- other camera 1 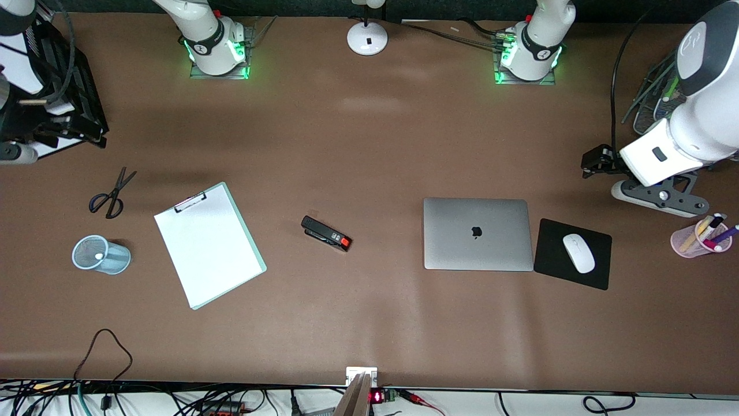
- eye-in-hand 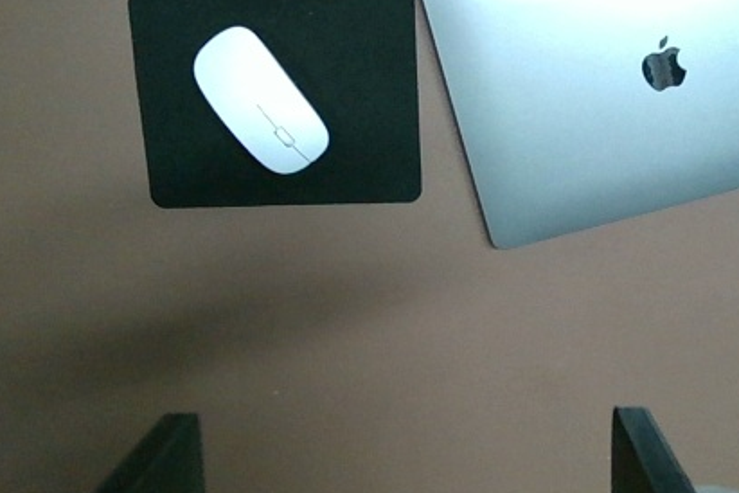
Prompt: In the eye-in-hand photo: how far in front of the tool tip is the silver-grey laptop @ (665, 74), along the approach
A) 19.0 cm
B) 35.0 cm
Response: B

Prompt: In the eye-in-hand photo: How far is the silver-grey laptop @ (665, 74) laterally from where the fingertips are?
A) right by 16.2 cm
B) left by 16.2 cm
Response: A

